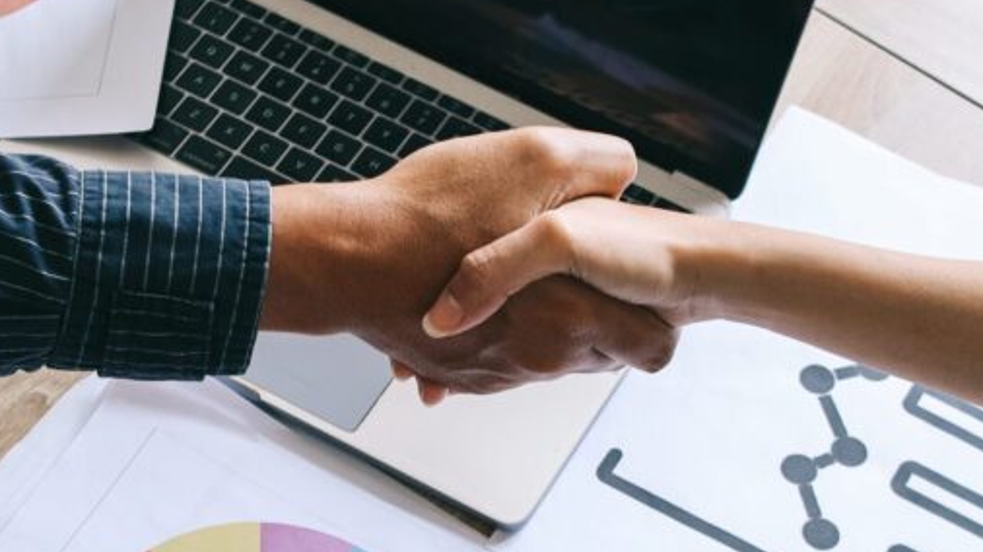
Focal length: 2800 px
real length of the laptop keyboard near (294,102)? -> 0.24 m
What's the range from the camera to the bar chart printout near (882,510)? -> 1.19 m
